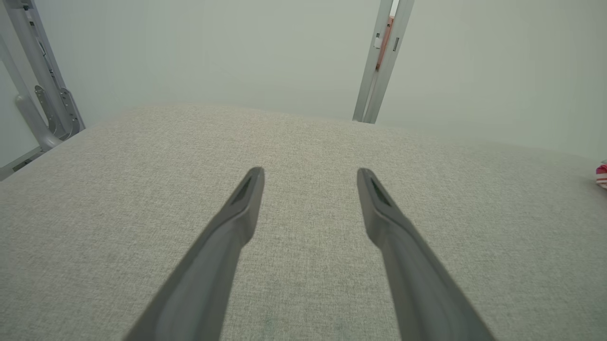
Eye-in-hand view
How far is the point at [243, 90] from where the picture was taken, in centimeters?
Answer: 72.7 centimeters.
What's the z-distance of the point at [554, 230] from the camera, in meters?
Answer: 0.250 meters.
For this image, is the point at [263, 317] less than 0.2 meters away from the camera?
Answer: Yes.
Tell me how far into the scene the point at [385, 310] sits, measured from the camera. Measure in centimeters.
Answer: 17.0 centimeters.
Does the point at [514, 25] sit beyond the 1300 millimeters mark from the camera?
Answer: No.
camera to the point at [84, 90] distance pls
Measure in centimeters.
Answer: 73.2 centimeters.
